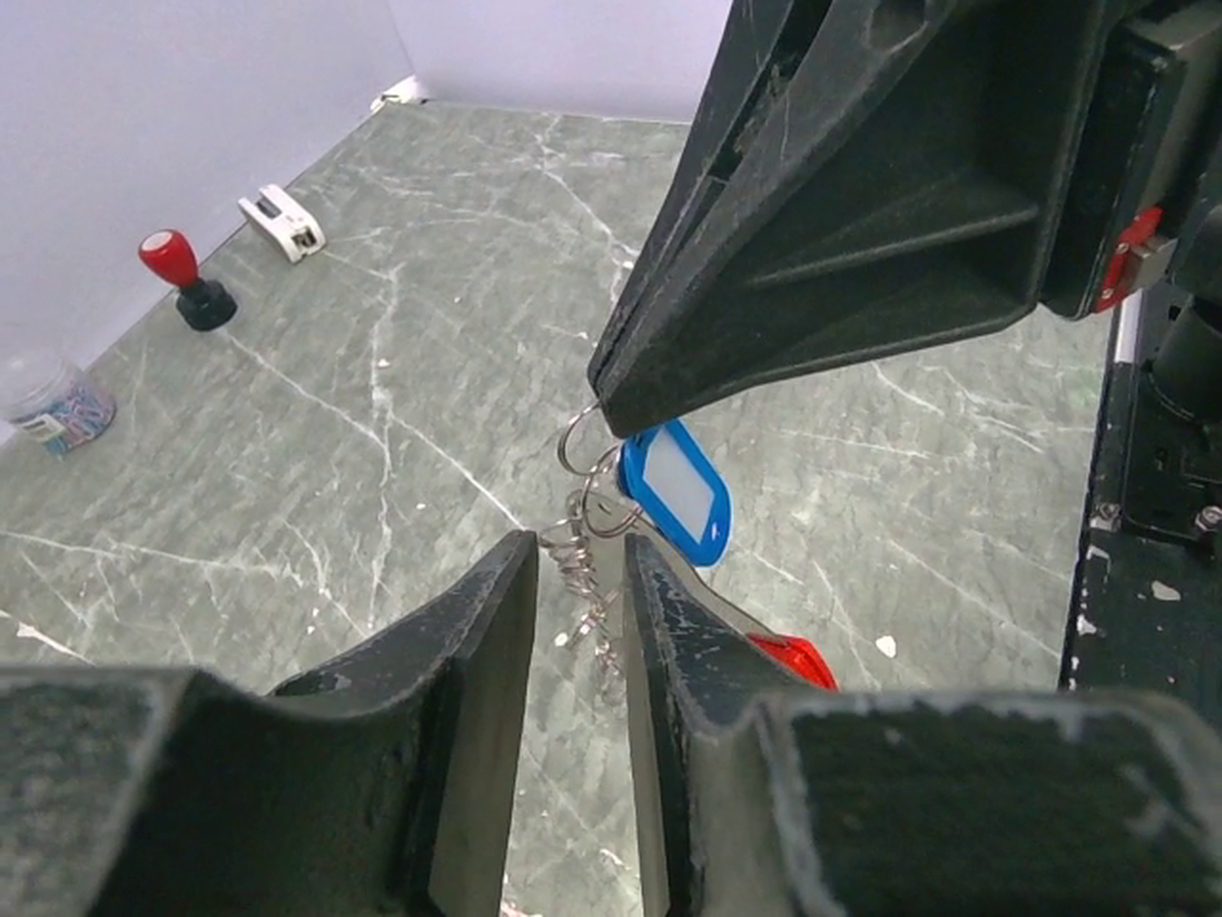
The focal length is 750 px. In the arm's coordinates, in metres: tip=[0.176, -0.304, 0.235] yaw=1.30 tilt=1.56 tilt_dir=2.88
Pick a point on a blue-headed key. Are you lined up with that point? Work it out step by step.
Blue-headed key: pixel (678, 493)
Where the gripper would land if lowered vertically: (706, 832)
Error right in the picture ≈ 0.012 m (as if seen from straight overhead; perspective puts the point's pixel left of the landing spot)
Error up in the picture ≈ 0.020 m
Picture right, in the arm's axes = (cos(yaw), sin(yaw)) = (cos(1.30), sin(1.30)) = (0.267, 0.964)
Picture up, in the arm's axes = (-sin(yaw), cos(yaw)) = (-0.964, 0.267)
Move = error right · picture right + error up · picture up = 0.012 · (0.267, 0.964) + 0.020 · (-0.964, 0.267) = (-0.016, 0.017) m
Target = tip + move = (0.176, -0.304) + (-0.016, 0.017) = (0.160, -0.287) m
Length of the move = √((-0.016)² + 0.017²) = 0.023 m
Lined up (within 0.02 m)? 0.023 ≥ 0.02, so no
